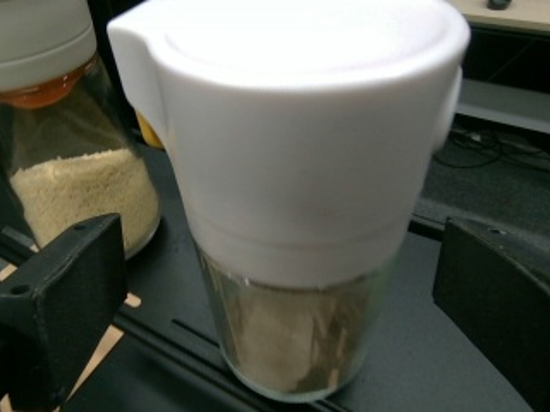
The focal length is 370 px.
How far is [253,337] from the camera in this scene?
109 mm

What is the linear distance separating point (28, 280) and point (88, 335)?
20 millimetres

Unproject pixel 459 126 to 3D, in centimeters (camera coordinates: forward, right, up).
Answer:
(217.2, 103.2, 44.9)

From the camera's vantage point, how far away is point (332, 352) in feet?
0.37

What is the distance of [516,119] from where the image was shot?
1.62 metres

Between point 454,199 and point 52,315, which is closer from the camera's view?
point 52,315

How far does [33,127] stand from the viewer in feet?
0.43

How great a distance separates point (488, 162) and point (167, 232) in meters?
2.12

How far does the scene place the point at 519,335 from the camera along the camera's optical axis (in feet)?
0.24

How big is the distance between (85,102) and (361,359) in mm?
141

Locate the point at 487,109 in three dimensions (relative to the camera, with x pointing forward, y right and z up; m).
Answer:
(1.653, 0.899, 0.414)

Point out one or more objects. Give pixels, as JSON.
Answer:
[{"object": "lid", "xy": [305, 129]}]

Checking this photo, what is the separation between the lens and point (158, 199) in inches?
7.81

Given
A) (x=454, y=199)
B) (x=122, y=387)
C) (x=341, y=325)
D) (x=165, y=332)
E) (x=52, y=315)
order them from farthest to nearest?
(x=454, y=199) > (x=122, y=387) > (x=165, y=332) > (x=341, y=325) > (x=52, y=315)

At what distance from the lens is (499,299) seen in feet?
0.26

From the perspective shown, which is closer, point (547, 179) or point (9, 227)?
point (9, 227)

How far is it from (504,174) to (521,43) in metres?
0.64

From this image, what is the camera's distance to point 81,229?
8.2cm
